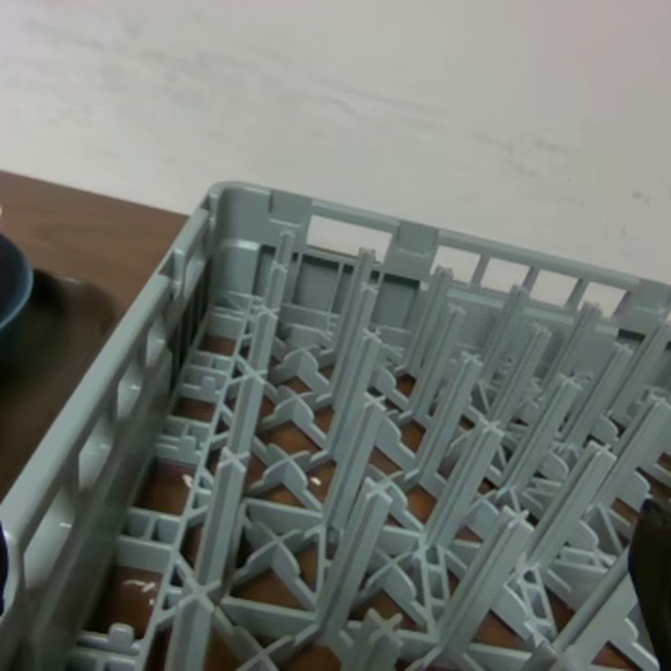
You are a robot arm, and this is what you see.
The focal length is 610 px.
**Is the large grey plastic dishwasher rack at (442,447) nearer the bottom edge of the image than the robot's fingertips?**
No.

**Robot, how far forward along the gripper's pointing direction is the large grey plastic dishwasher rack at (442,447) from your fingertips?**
Measured along the approach axis, the fingertips are short of the large grey plastic dishwasher rack at (442,447) by 21.1 cm.

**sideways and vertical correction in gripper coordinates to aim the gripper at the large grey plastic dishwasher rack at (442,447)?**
Aligning the claw with the large grey plastic dishwasher rack at (442,447) in the gripper's frame takes 6.5 cm right and 12.9 cm down.

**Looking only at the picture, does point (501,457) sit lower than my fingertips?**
No.

